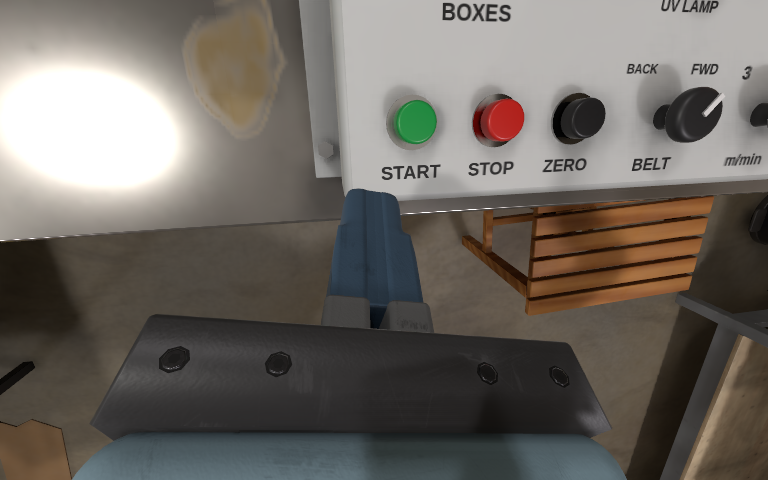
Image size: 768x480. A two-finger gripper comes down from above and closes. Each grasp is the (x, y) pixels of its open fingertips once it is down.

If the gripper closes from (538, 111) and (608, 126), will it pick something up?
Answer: Yes

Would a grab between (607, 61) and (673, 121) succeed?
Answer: No

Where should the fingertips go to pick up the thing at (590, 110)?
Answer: [[569, 156], [580, 78]]

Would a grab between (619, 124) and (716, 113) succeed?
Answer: Yes

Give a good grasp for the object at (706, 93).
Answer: [[659, 160], [680, 69]]

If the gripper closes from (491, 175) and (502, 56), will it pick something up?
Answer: Yes

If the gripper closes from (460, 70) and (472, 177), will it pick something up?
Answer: No

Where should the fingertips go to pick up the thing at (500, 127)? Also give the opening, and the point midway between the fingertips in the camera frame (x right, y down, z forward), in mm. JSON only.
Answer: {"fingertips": [[495, 158], [497, 77]], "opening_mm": 43, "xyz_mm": [64, -69, 177]}

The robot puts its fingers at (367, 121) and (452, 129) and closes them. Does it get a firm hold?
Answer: Yes

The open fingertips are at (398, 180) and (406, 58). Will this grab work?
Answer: Yes

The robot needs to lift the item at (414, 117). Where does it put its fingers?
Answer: [[406, 79], [415, 163]]

